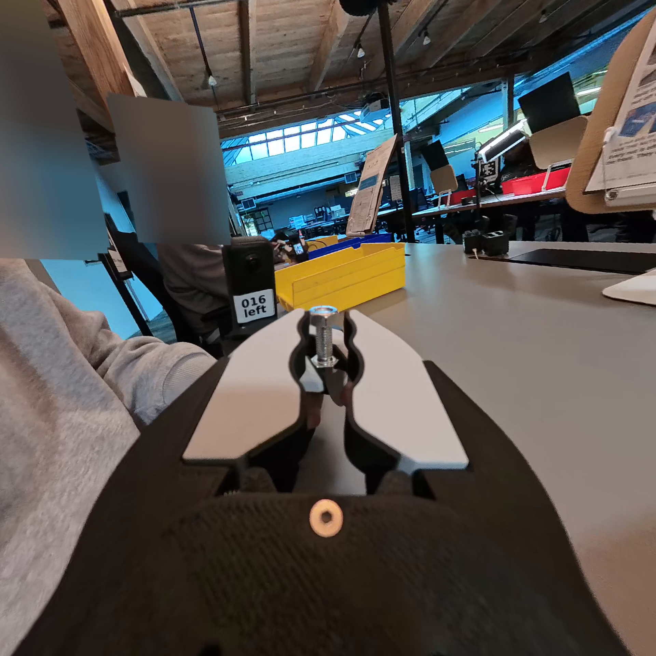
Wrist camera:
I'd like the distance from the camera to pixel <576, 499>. 177 millimetres
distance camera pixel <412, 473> 64 millimetres
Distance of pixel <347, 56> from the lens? 4674 millimetres
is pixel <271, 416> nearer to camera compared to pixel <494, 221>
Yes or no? yes
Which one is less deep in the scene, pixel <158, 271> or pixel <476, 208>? pixel <158, 271>
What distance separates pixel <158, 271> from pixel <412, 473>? 1192 millimetres
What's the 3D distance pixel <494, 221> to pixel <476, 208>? 190 millimetres
